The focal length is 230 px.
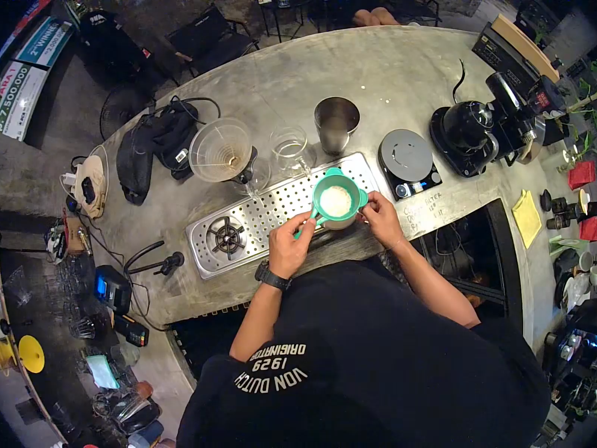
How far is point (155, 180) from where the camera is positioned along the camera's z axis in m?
0.630

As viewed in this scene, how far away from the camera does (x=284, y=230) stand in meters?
0.393

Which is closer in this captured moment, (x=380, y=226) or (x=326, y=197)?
(x=380, y=226)

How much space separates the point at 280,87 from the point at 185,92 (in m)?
0.349

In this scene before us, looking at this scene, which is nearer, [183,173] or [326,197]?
[326,197]

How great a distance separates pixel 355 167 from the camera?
22.29 inches

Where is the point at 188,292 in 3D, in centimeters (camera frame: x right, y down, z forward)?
(-32.0, 19.5, 59.0)

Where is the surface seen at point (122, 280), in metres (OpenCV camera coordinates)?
(-0.596, 0.186, 0.591)

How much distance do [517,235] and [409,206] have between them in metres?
0.445

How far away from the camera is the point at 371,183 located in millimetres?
554

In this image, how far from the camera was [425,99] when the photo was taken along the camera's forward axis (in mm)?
557

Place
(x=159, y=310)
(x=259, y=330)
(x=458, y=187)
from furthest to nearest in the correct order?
(x=159, y=310), (x=458, y=187), (x=259, y=330)

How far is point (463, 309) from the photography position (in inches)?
12.70

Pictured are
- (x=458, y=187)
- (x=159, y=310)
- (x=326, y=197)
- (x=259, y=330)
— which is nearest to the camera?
(x=259, y=330)

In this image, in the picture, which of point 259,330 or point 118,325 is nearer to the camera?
point 259,330

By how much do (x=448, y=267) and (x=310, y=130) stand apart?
135.7 cm

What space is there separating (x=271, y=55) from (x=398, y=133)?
488 mm

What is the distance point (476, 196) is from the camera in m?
0.522

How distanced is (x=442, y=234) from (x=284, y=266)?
1.292m

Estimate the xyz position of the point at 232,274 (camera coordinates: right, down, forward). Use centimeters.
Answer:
(-17.4, 13.2, 57.4)

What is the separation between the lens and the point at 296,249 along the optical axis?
1.250 feet

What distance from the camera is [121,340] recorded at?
1.930 ft

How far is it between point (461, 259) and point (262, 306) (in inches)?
57.07
